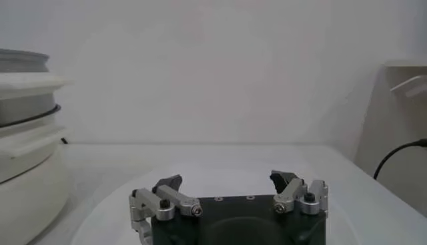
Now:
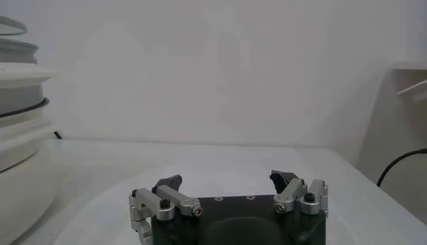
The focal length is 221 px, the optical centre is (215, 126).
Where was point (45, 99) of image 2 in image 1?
[56, 105]
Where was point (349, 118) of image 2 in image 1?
[345, 115]
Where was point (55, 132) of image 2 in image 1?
[61, 139]
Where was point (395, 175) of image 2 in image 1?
[391, 168]
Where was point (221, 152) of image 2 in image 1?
[222, 151]
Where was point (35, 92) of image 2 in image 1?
[48, 99]
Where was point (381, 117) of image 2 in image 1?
[376, 113]
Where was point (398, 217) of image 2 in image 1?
[393, 207]
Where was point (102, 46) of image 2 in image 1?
[104, 52]
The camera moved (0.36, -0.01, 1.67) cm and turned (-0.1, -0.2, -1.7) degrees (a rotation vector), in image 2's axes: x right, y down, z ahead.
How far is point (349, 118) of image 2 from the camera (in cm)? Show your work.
In image 1: (345, 115)
Lens distortion: small
Corrected for the turn = (345, 115) rotated by (0.1, 0.2, 1.7) degrees = (346, 118)
Parallax in x = 346 − 349 = -3 px, too small to triangulate
Depth ≈ 54.6 cm
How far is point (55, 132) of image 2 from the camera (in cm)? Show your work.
In image 1: (61, 139)
Lens distortion: small
Corrected for the turn = (61, 139) rotated by (0.1, 0.2, 1.7) degrees = (62, 134)
Parallax in x = 62 − 55 = 7 px, too small to triangulate
Depth ≈ 59.9 cm
